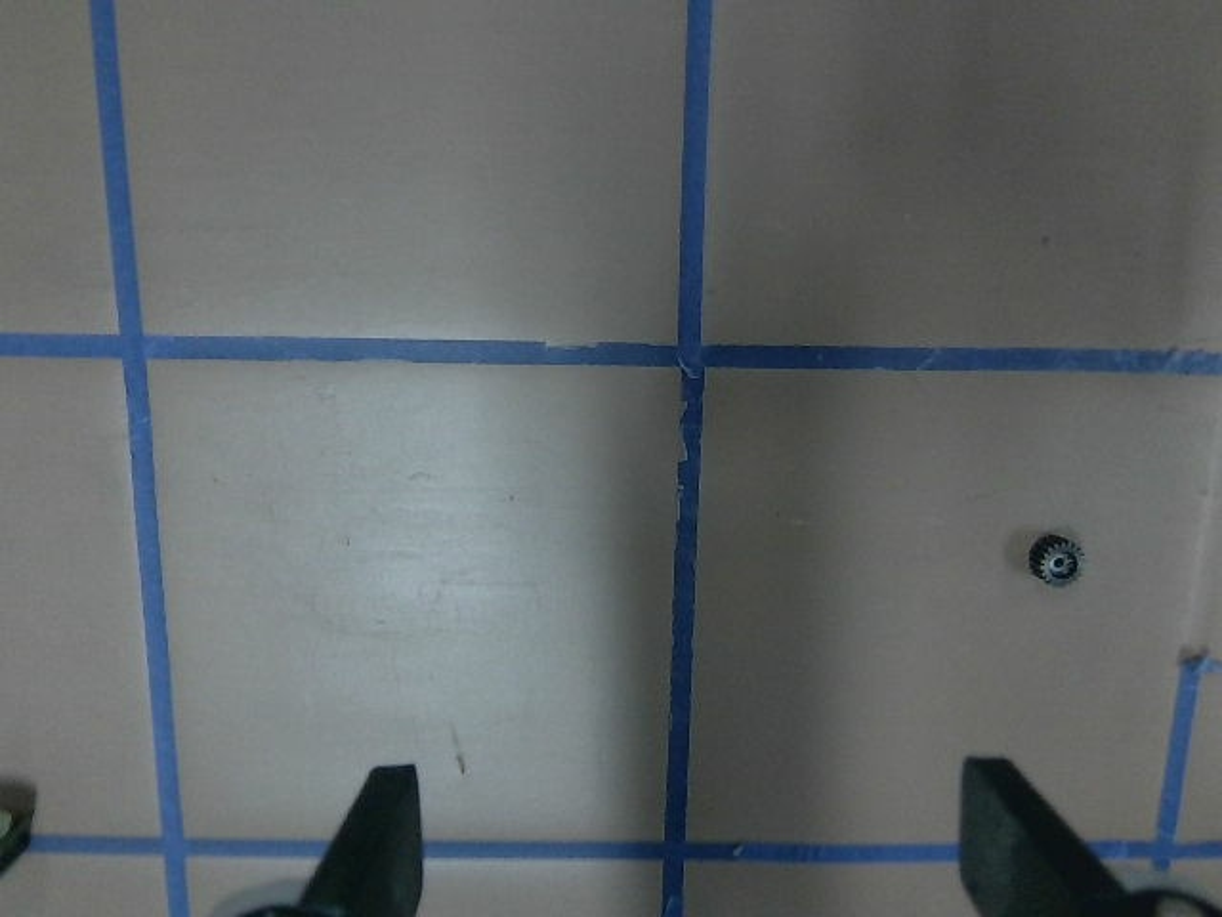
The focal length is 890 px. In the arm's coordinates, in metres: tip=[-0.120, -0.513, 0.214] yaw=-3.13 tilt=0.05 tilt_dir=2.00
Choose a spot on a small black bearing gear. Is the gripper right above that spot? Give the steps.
Small black bearing gear: pixel (1054, 558)
Spot straight below the gripper: (635, 502)
Offset right in the image ≈ 0.190 m
Offset up in the image ≈ -0.030 m
Image right, in the arm's axes = (cos(yaw), sin(yaw)) = (cos(-3.13), sin(-3.13)) = (-1.000, -0.012)
Image up, in the arm's axes = (-sin(yaw), cos(yaw)) = (0.012, -1.000)
Move = offset right × image right + offset up × image up = 0.190 × (-1.000, -0.012) + (-0.030) × (0.012, -1.000) = (-0.190, 0.028) m
Goal = tip + move = (-0.120, -0.513) + (-0.190, 0.028) = (-0.310, -0.485) m
Distance to move = √((-0.190)² + 0.028²) = 0.192 m
Lined up (within 0.02 m)? 0.192 ≥ 0.02, so no
